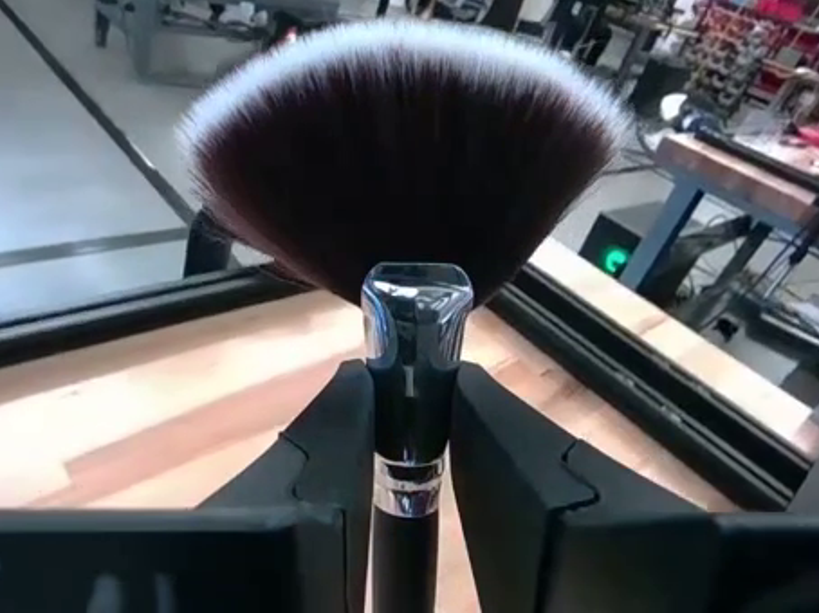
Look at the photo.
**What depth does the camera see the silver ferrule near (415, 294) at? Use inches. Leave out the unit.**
4

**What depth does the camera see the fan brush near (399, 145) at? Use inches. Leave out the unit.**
4

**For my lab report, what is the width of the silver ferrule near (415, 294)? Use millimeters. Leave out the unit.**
14

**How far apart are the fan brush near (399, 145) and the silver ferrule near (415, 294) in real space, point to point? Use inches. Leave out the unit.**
1

